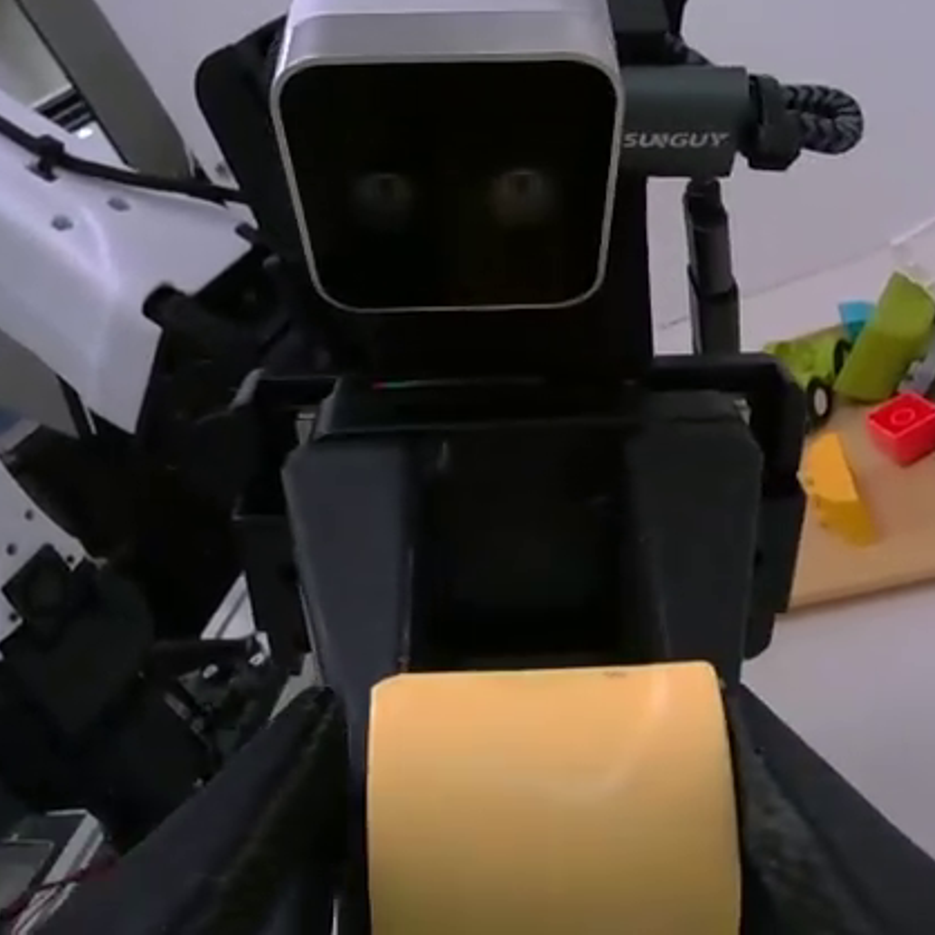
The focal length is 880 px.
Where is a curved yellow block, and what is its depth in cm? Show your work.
Location: (549, 801)
Edges: (367, 799), (734, 799)
Size in the image = 734 − 367 = 367 px
Actual size ≈ 3.2 cm
Distance = focal length × actual size ÷ size in the image = 880 × 3.2 ÷ 367 = 7.7 cm
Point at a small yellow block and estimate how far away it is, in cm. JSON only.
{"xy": [828, 477], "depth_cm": 47.4}
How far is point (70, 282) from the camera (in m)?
0.25
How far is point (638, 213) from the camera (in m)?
0.14
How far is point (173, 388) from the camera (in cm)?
25.0
